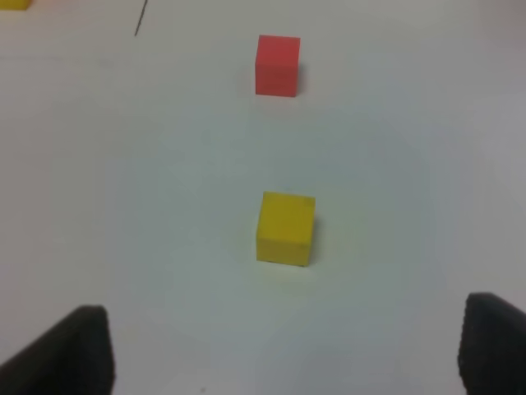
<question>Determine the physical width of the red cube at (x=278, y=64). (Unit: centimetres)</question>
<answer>Something like 4.0 cm.</answer>
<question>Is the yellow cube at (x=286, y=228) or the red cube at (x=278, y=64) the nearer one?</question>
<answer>That's the yellow cube.</answer>
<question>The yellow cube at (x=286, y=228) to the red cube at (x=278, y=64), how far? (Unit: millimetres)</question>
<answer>About 181 mm.</answer>
